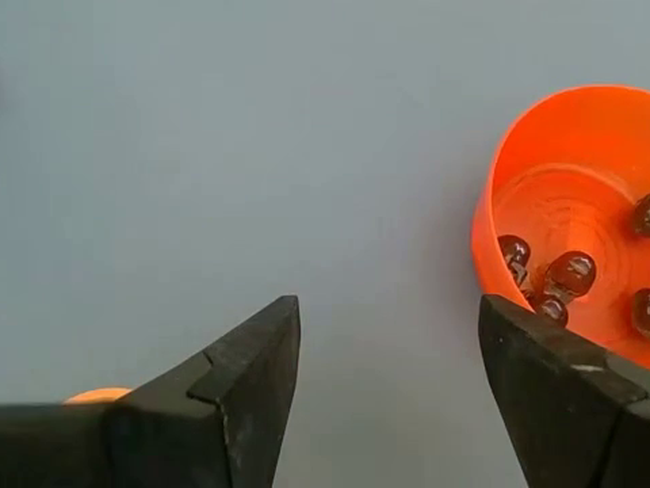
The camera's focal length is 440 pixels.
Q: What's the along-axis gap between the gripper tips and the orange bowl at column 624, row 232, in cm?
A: 9.6 cm from the fingertips.
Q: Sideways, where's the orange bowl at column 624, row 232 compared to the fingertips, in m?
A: Should be 0.116 m right.
